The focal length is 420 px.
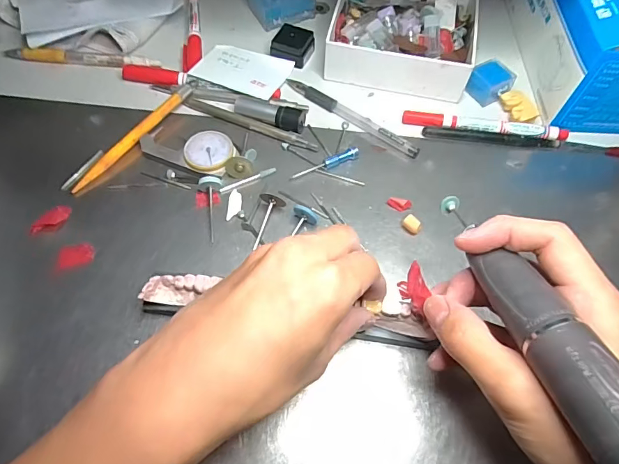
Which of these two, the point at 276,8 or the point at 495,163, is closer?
the point at 495,163

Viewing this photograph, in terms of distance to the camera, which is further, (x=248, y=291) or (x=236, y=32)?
(x=236, y=32)

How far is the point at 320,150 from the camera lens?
34.5 cm

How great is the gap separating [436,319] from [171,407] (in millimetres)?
127

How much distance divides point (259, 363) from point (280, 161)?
203mm

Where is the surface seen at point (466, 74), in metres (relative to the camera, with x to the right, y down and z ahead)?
(0.132, -0.132, 0.355)

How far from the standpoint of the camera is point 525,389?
0.554 ft

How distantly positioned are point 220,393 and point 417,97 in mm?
314

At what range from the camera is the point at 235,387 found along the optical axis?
0.161 meters

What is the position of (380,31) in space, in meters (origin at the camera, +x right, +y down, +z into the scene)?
(0.064, -0.181, 0.381)

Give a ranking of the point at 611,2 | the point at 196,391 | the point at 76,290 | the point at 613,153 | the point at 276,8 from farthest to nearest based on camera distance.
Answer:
the point at 276,8 > the point at 613,153 > the point at 611,2 > the point at 76,290 > the point at 196,391

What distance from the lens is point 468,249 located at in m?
0.204

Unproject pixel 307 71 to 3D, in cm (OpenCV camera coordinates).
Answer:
(-0.2, -15.0, 39.4)

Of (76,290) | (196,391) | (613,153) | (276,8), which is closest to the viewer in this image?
(196,391)

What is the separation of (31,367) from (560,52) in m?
0.446

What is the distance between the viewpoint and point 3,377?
25.3cm

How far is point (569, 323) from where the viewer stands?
16.4 centimetres

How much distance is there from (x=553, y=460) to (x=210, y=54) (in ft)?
1.266

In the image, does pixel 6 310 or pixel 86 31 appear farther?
pixel 86 31

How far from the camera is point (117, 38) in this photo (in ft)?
1.255

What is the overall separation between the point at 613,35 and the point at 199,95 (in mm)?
320

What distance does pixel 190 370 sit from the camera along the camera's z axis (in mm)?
161

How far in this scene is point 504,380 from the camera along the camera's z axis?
0.569 feet
